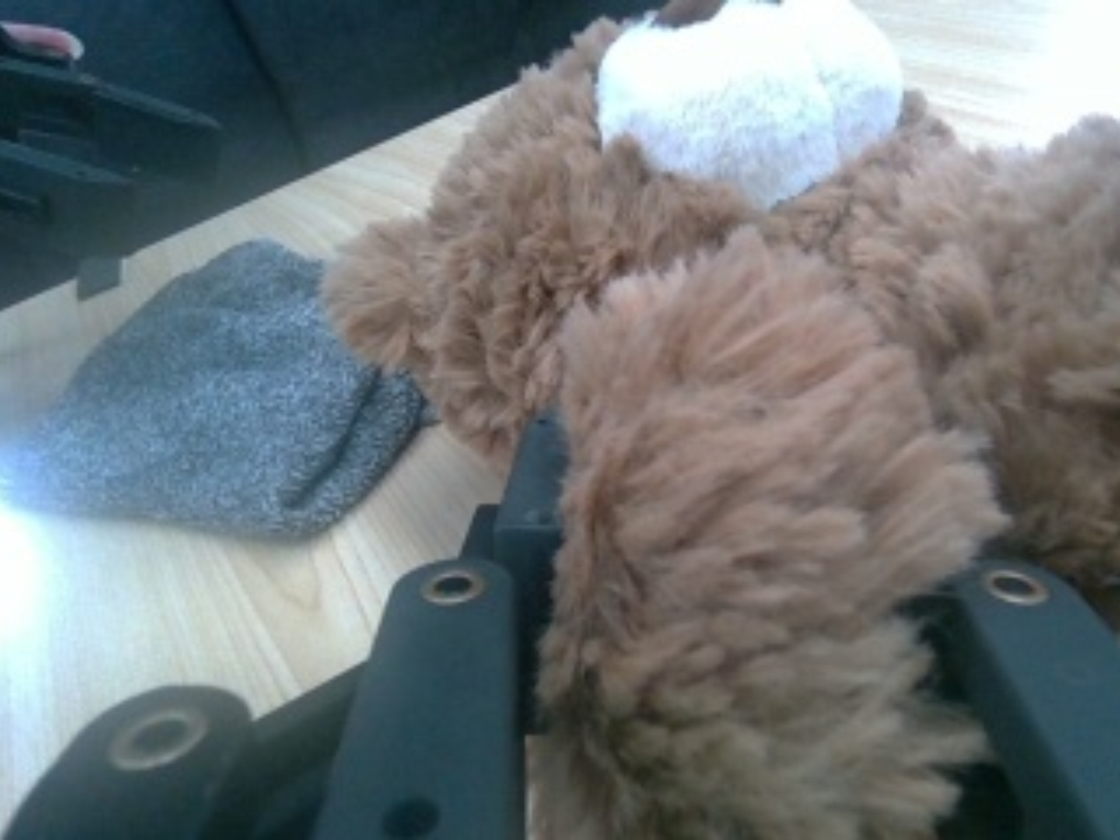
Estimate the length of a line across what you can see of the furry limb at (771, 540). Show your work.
Real size ≈ 3.9 cm
Edge pixels: (564, 528), (969, 552)
Size in the image = √((969 − 564)² + (552 − 528)²) = 406 px
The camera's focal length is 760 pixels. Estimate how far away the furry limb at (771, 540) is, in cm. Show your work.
Distance = focal length × real size / size in the image = 760 × 3.9 / 406 = 7.3 cm
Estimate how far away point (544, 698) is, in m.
0.074
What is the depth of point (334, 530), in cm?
22.6
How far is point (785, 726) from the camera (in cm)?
6.8
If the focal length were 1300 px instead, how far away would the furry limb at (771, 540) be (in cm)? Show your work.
Distance = focal length × real size / size in the image = 1300 × 3.9 / 406 = 12.5 cm
